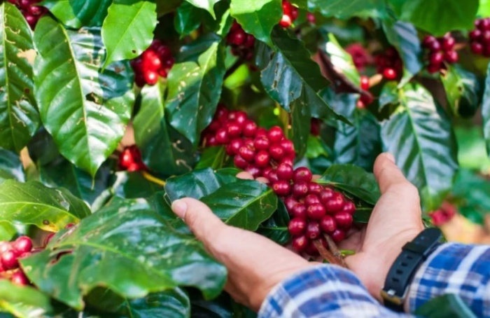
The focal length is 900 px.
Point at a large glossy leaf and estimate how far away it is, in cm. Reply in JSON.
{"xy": [123, 258], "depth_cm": 58.5}
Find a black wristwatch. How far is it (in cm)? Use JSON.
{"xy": [408, 267], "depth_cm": 66.3}
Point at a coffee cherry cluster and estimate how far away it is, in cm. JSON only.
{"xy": [283, 177], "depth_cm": 75.6}
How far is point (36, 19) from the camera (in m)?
0.838
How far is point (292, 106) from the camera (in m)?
0.827
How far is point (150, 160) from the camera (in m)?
0.881
